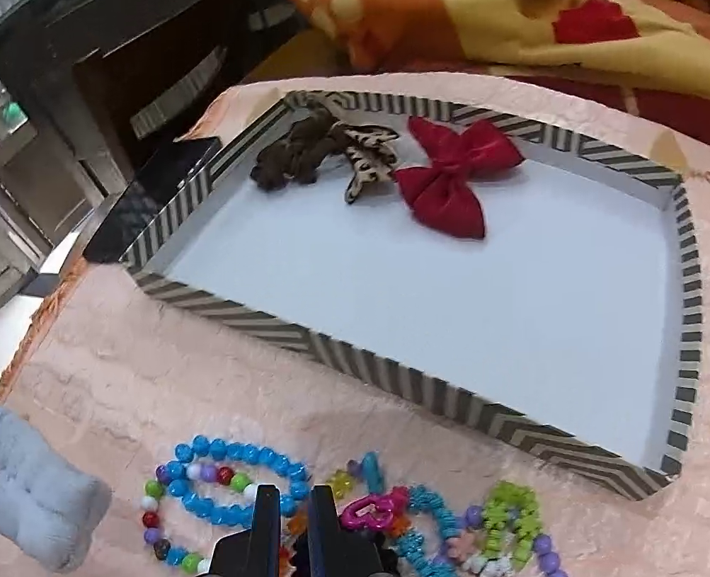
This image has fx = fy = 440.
<question>Is the spot at pixel (383, 362) in front of the spot at pixel (89, 435), as seen from the camera?
Options: Yes | No</question>
<answer>Yes</answer>
<question>Measure how far the spot at pixel (510, 218) and the spot at pixel (383, 362) are from each other.
Options: 152 mm | 289 mm | 80 mm</question>
<answer>152 mm</answer>
<question>Is the spot at pixel (610, 375) less than 300 mm from the camera?
Options: No | Yes</question>
<answer>Yes</answer>
<question>I want to know how far the spot at pixel (418, 486) is from the camera.
Options: 109 mm | 177 mm</question>
<answer>177 mm</answer>
<question>What's the depth to the spot at pixel (448, 242)?
Options: 125 mm | 86 mm | 265 mm | 182 mm</question>
<answer>265 mm</answer>
<question>Please report the distance between the lens and the spot at pixel (510, 218).
Options: 576 mm | 273 mm | 61 mm | 129 mm</question>
<answer>273 mm</answer>
<question>Camera distance of the spot at pixel (335, 252)?
Options: 273 mm | 151 mm</question>
<answer>273 mm</answer>
<question>Estimate how far the spot at pixel (448, 242) lies from the spot at pixel (335, 252) in the physical scene.
Options: 571 mm | 70 mm | 141 mm | 283 mm</question>
<answer>70 mm</answer>
